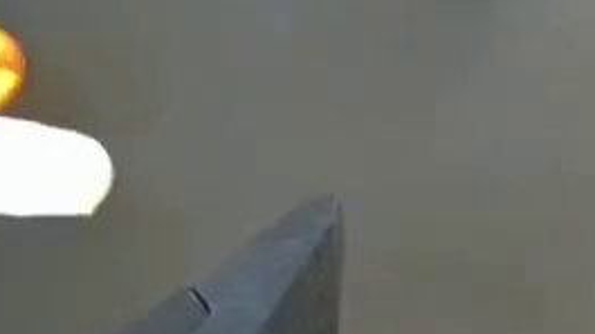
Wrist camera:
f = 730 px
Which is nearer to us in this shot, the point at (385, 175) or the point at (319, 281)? point at (319, 281)
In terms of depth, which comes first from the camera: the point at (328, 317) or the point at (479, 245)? point at (328, 317)
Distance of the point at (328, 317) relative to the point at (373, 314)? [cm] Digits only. 19.8
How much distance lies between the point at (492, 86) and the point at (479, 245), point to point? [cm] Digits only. 6.4
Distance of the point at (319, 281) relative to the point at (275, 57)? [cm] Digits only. 22.3
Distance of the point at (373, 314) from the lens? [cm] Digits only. 28.9
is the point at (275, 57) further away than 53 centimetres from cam No
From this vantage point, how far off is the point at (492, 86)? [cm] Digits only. 28.5
